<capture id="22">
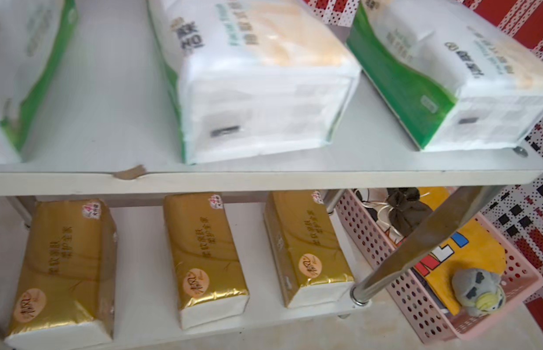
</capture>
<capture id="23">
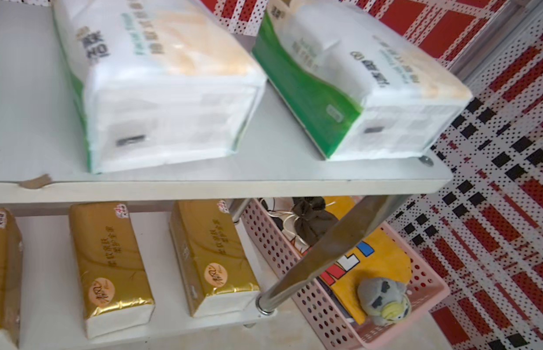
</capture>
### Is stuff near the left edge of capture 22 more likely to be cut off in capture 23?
yes

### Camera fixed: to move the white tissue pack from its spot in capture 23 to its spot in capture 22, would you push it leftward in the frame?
no

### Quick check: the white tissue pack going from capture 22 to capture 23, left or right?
left

